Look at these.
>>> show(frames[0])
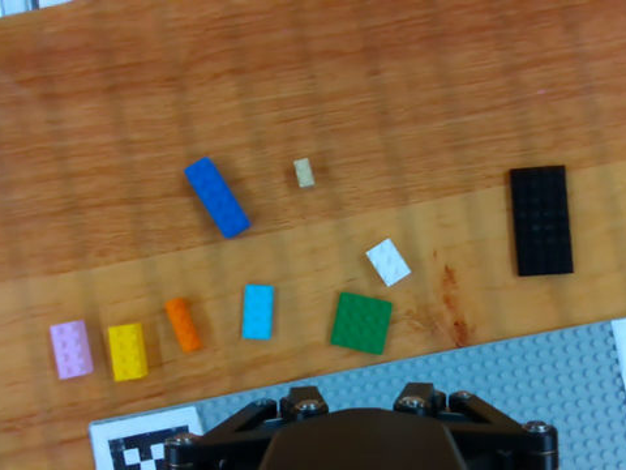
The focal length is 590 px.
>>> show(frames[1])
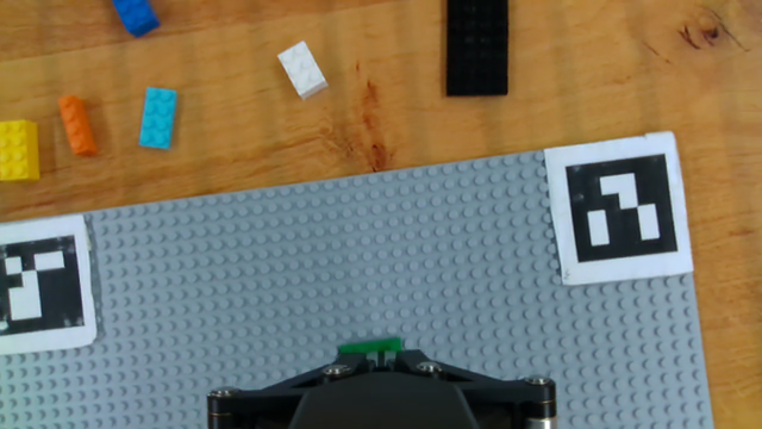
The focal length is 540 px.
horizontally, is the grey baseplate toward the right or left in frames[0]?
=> right
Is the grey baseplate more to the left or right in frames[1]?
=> left
